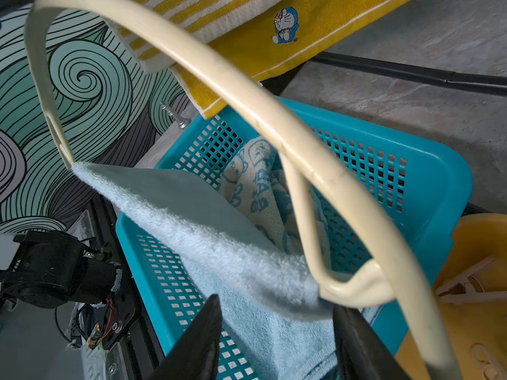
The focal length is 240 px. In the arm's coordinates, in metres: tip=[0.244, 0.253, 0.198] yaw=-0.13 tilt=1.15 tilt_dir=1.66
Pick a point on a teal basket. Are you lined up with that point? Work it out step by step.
Teal basket: at (414, 174)
Spot straight below the gripper: (359, 341)
Offset right in the image: about 0.082 m
Offset up in the image: about 0.111 m
Image right, in the arm's axes = (cos(yaw), sin(yaw)) = (cos(-0.13), sin(-0.13)) = (0.992, -0.130)
Image up, in the arm's axes = (-sin(yaw), cos(yaw)) = (0.130, 0.992)
Move = offset right * image right + offset up * image up = 0.082 * (0.992, -0.130) + 0.111 * (0.130, 0.992) = (0.096, 0.099) m
Target = tip + move = (0.244, 0.253) + (0.096, 0.099) = (0.340, 0.352) m
Length of the move = sqrt(0.096^2 + 0.099^2) = 0.138 m
Lined up (within 0.02 m)? 0.138 >= 0.02, so no
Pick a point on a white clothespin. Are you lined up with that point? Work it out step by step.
White clothespin: at (469, 295)
Spot straight below the gripper: (359, 341)
Offset right in the image: about 0.100 m
Offset up in the image: about 0.029 m
Image right, in the arm's axes = (cos(yaw), sin(yaw)) = (cos(-0.13), sin(-0.13)) = (0.992, -0.130)
Image up, in the arm's axes = (-sin(yaw), cos(yaw)) = (0.130, 0.992)
Move = offset right * image right + offset up * image up = 0.100 * (0.992, -0.130) + 0.029 * (0.130, 0.992) = (0.103, 0.016) m
Target = tip + move = (0.244, 0.253) + (0.103, 0.016) = (0.347, 0.269) m
Length of the move = sqrt(0.103^2 + 0.016^2) = 0.104 m
Lined up (within 0.02 m)? 0.104 >= 0.02, so no
